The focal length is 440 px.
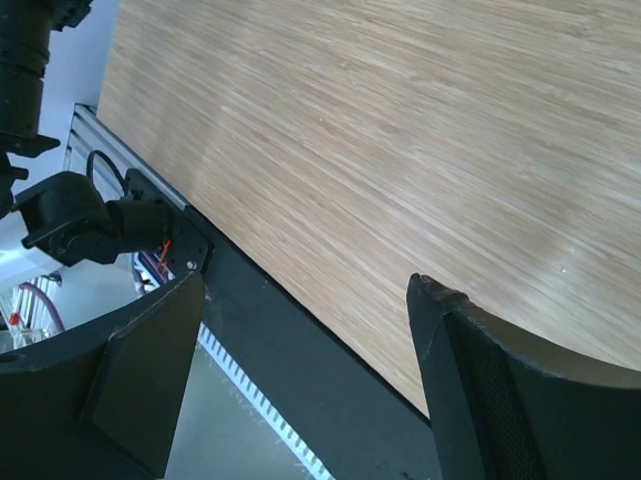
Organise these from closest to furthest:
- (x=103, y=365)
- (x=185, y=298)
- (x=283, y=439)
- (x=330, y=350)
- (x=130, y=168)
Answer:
(x=103, y=365)
(x=185, y=298)
(x=330, y=350)
(x=283, y=439)
(x=130, y=168)

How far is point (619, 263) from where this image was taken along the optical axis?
0.811 feet

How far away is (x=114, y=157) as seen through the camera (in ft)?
1.997

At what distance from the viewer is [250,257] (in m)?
0.443

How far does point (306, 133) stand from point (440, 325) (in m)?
0.298

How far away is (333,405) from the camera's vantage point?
382mm

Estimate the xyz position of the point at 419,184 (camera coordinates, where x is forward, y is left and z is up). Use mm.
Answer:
(321, -73, 41)

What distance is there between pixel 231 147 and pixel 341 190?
0.150 meters

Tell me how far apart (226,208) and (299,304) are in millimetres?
136

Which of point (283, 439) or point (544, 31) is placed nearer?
point (544, 31)

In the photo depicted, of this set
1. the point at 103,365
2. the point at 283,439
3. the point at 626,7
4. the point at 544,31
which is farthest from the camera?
the point at 283,439

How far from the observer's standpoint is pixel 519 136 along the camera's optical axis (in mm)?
275

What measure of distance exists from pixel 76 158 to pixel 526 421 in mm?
771

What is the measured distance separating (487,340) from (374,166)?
26.7cm

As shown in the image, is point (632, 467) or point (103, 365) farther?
point (103, 365)

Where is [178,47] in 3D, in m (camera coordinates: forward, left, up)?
(0.498, 0.167, 0.227)

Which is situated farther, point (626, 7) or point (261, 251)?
point (261, 251)

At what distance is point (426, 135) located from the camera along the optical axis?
0.315 metres

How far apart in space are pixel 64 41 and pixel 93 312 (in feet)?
1.352

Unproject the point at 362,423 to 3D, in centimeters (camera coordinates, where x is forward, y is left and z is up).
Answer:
(36.5, -3.5, -15.3)

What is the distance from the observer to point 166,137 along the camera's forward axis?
0.526m

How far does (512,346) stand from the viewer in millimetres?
84

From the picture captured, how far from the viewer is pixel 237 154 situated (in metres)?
0.445
